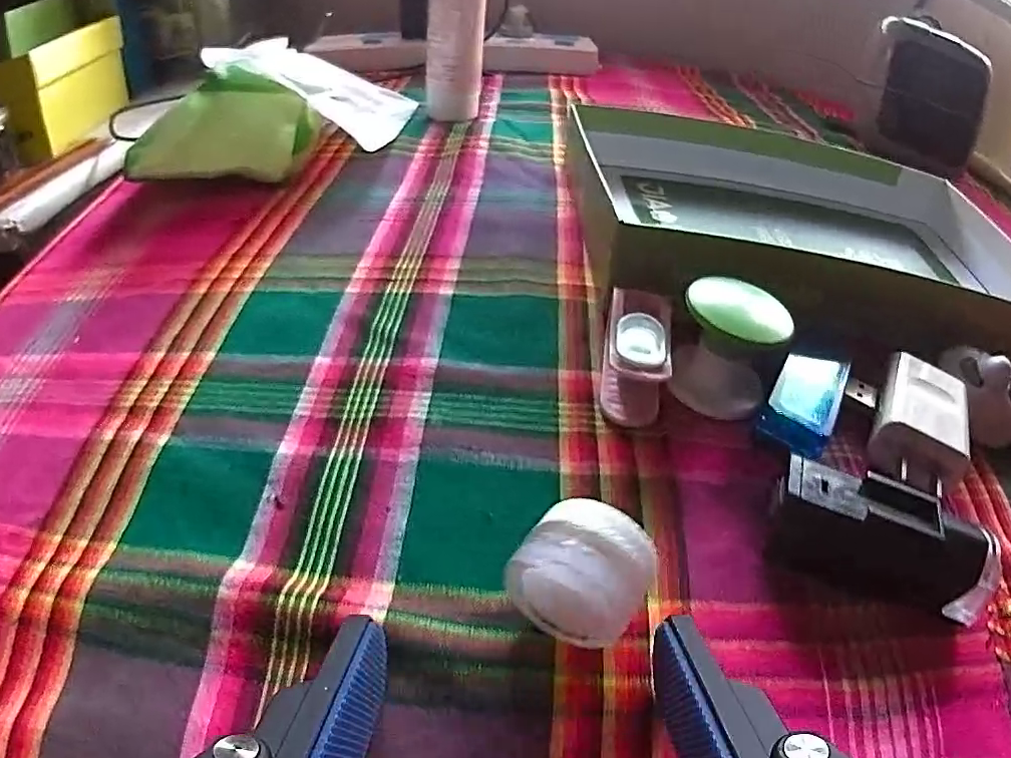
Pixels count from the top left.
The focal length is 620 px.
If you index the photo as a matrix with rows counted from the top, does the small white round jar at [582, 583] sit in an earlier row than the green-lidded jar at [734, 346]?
no

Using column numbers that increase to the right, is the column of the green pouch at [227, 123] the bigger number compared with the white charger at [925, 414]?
no

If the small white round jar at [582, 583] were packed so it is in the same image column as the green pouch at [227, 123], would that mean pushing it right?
no

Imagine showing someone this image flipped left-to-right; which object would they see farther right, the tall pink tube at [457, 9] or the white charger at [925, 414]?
the tall pink tube

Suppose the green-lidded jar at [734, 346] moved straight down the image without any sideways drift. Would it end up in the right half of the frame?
yes

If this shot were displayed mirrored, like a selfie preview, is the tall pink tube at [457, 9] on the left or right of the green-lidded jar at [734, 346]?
right

